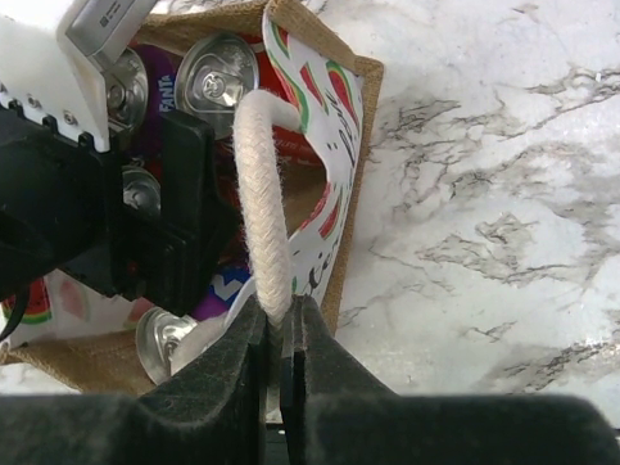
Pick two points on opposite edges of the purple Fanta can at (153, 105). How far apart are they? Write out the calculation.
Physical span ~ 5.9 cm
Endpoints: (152, 156), (156, 47)
Span in the image = sqrt((156 - 152)**2 + (156 - 47)**2) = 109 px
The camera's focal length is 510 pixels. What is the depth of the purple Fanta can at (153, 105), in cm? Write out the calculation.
Distance = focal length * physical span / span in the image = 510 * 5.9 / 109 = 27.6 cm
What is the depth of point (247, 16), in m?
0.217
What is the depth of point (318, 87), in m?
0.232
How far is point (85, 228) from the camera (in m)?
0.212
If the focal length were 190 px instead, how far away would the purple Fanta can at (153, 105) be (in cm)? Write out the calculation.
Distance = focal length * physical span / span in the image = 190 * 5.9 / 109 = 10.3 cm
